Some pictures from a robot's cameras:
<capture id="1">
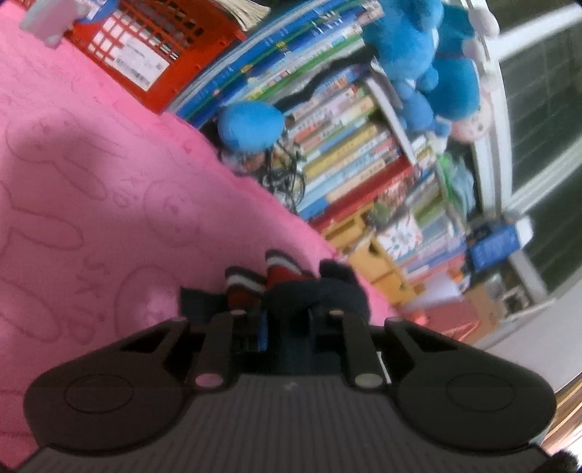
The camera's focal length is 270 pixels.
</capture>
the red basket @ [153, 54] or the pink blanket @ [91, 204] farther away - The red basket
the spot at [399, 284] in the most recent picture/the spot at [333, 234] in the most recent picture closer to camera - The spot at [333, 234] in the most recent picture
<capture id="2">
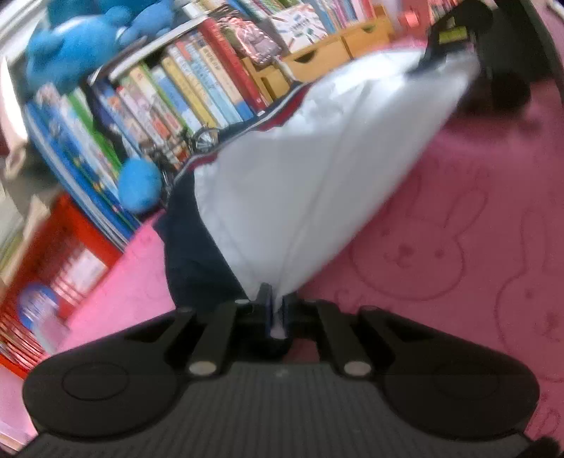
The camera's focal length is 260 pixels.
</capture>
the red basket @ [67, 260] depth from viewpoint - 11 inches
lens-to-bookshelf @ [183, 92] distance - 15 inches
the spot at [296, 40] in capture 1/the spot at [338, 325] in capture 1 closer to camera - The spot at [338, 325] in capture 1
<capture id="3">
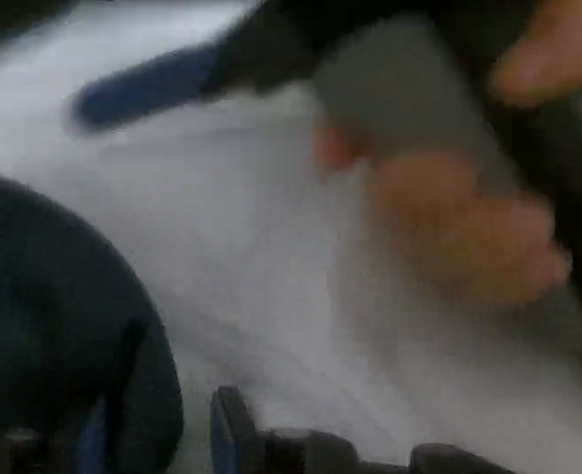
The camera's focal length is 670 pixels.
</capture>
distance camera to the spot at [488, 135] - 5 inches
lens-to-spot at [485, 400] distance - 7 inches
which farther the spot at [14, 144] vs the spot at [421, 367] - The spot at [14, 144]
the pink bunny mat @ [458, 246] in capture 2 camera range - 5 inches
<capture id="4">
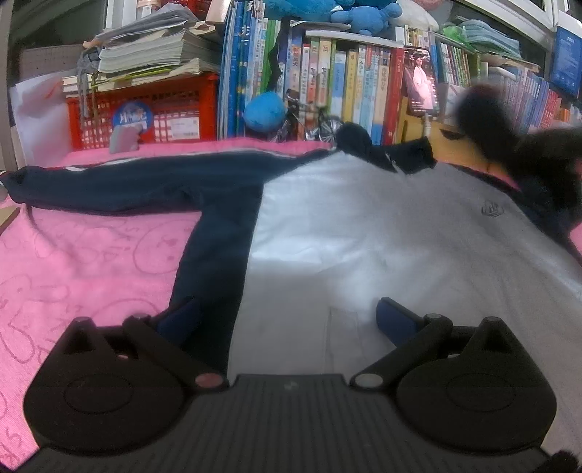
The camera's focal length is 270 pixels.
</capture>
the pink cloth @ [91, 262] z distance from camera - 7 inches
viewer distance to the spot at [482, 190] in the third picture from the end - 6 inches
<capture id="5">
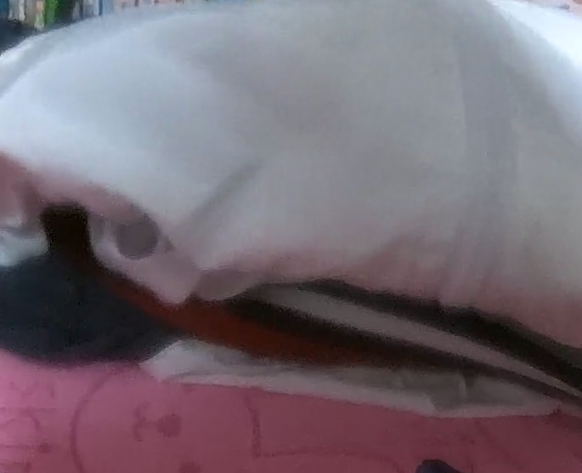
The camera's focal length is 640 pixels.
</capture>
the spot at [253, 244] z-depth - 6 inches
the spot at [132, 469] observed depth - 7 inches
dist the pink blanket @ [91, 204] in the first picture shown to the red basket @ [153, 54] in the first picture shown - 7 inches
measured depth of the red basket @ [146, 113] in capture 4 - 17 inches
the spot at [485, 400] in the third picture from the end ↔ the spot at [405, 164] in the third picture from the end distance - 3 inches
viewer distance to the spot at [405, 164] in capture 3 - 5 inches
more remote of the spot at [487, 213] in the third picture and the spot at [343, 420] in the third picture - The spot at [343, 420] in the third picture
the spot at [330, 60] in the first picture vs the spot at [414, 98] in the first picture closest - The spot at [330, 60] in the first picture
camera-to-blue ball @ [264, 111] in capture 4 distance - 17 inches
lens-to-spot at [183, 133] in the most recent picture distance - 6 inches
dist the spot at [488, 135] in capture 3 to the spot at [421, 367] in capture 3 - 3 inches
